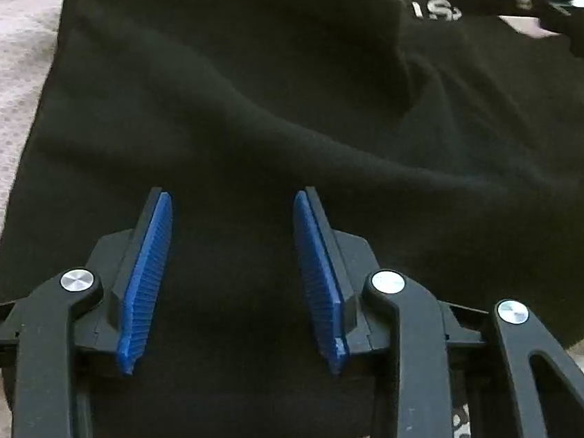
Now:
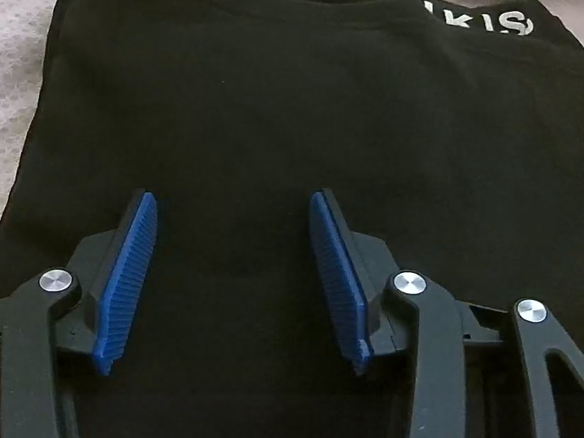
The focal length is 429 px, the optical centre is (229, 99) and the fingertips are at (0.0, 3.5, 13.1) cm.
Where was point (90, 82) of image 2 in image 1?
[98, 65]
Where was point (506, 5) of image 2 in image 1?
out of view
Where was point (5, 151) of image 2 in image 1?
[23, 119]
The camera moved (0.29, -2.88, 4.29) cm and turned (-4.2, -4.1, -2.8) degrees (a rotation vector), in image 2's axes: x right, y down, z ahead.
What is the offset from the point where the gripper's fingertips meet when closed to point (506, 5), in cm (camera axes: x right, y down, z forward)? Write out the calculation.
Match in image 1: out of view, so can't triangulate
Depth ~ 21.8 cm
Right of the camera ~ 16.9 cm
Down from the camera ~ -5.7 cm
Offset = (right, down, depth) - fingertips = (16.9, -5.7, 21.8) - (0.0, 3.5, 13.1) = (16.9, -9.2, 8.7) cm
Between the fingers? no
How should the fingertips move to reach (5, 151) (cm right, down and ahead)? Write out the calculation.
Match in image 1: (23, 119)
Lens distortion: too large to triangulate
Depth ~ 14.3 cm
Right of the camera ~ -8.3 cm
Down from the camera ~ 1.9 cm
Offset = (right, down, depth) - fingertips = (-8.3, 1.9, 14.3) - (0.0, 3.5, 13.1) = (-8.3, -1.6, 1.2) cm
Between the fingers? no
